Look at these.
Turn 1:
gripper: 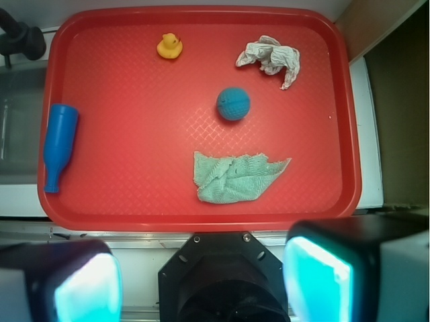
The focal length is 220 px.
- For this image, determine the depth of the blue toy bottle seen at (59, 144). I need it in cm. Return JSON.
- {"estimate_cm": 26.8}
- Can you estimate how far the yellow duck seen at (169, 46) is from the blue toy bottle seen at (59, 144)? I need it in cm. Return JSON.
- {"estimate_cm": 19.1}
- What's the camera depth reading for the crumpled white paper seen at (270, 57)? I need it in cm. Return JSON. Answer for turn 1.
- {"estimate_cm": 28.9}
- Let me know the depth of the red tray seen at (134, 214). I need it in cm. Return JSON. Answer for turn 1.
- {"estimate_cm": 28.6}
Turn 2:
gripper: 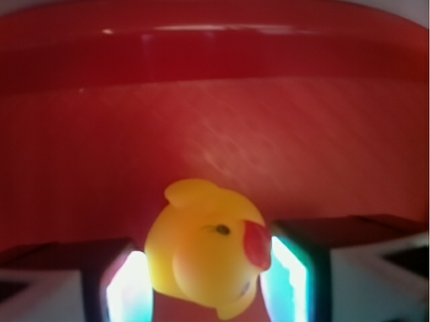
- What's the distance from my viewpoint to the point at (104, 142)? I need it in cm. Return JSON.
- {"estimate_cm": 9.0}
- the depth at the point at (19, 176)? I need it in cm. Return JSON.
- {"estimate_cm": 8.6}
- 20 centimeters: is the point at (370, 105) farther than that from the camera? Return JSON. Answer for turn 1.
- {"estimate": true}
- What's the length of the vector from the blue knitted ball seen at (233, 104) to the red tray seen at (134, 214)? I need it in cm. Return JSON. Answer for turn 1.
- {"estimate_cm": 18.9}
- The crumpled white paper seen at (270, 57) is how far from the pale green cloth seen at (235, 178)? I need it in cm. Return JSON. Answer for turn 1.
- {"estimate_cm": 16.6}
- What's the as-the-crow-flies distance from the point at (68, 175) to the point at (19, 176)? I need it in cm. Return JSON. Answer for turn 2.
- {"estimate_cm": 2.1}
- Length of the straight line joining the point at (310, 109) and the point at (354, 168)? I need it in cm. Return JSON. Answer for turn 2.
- {"estimate_cm": 3.4}
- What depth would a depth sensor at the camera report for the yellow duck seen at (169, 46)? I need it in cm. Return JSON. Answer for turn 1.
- {"estimate_cm": 29.2}
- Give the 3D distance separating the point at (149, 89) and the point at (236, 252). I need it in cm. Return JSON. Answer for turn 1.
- {"estimate_cm": 24.0}
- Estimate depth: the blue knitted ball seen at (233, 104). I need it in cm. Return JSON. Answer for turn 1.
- {"estimate_cm": 27.1}
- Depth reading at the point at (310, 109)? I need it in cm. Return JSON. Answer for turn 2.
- {"estimate_cm": 9.6}
